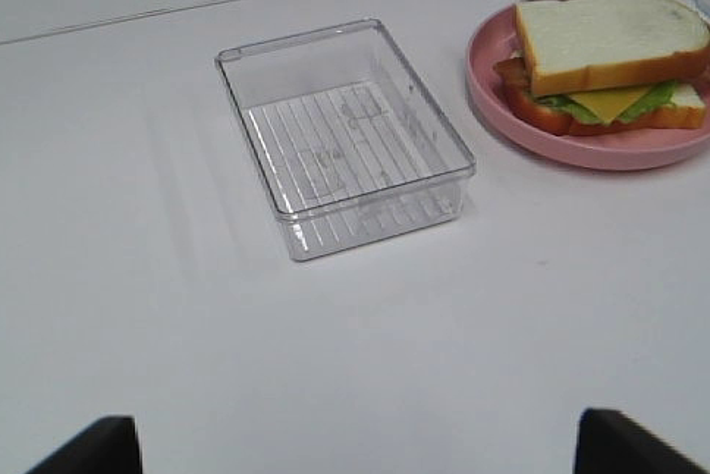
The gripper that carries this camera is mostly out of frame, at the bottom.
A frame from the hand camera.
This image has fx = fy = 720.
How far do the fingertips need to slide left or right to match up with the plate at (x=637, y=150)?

Right: 19.9 cm

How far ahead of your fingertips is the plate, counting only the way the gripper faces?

39.1 cm

